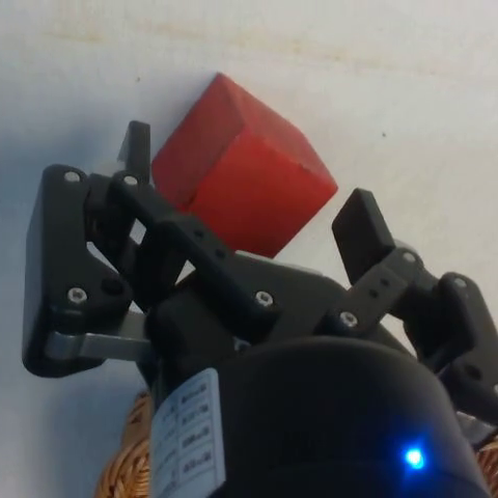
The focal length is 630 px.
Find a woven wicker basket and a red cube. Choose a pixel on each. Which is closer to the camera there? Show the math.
Woven wicker basket: pixel (125, 476), depth ≈ 30.4 cm
Red cube: pixel (236, 166), depth ≈ 22.0 cm
Compare the depths: 22.0 < 30.4
Answer: red cube
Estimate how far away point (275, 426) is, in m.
0.11
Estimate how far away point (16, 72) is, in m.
0.24
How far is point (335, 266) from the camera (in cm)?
32.5
